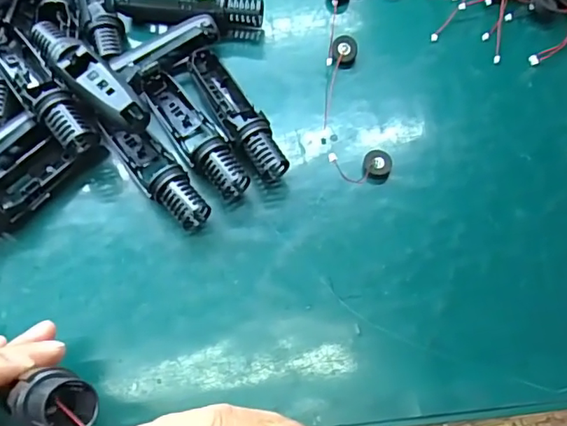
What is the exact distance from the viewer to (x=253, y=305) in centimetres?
35.8

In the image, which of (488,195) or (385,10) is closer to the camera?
(488,195)

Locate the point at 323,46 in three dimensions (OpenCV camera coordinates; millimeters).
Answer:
(33, -138, 443)

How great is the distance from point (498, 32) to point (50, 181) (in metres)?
0.374

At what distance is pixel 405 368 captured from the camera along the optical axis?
0.338 metres

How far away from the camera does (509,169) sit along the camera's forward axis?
39.6 cm

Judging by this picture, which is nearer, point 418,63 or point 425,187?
point 425,187

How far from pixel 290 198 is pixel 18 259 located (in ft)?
0.643

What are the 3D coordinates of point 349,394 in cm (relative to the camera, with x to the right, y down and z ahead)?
(4.1, 11.3, 33.5)

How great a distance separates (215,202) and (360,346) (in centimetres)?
14.8

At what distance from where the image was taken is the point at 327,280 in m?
0.364

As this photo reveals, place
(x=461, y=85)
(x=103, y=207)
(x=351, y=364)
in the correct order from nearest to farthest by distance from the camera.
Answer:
(x=351, y=364) → (x=103, y=207) → (x=461, y=85)

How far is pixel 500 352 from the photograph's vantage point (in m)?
0.344

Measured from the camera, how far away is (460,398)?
331 millimetres

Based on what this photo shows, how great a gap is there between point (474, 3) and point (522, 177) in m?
0.166

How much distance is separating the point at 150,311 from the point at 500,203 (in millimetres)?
258

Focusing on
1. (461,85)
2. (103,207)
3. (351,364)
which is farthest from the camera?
(461,85)

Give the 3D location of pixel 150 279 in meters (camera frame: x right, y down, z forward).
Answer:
(-0.091, 0.046, 0.365)

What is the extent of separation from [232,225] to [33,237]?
141 mm

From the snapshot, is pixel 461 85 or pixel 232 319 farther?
pixel 461 85

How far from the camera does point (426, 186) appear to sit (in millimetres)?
394

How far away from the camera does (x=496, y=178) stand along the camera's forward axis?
15.49 inches

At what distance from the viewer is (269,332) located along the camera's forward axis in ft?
1.149
